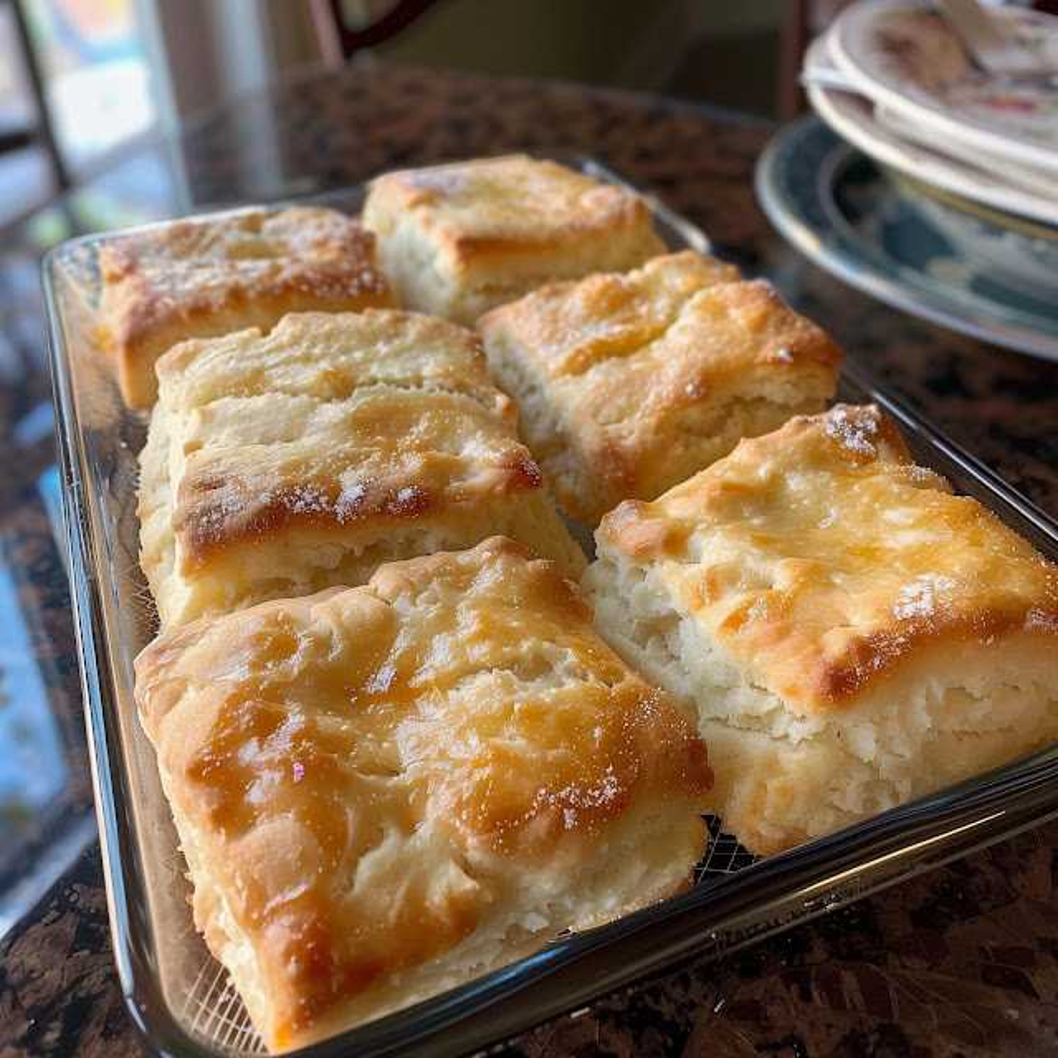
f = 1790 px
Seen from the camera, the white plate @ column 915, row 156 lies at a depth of 696 millimeters.
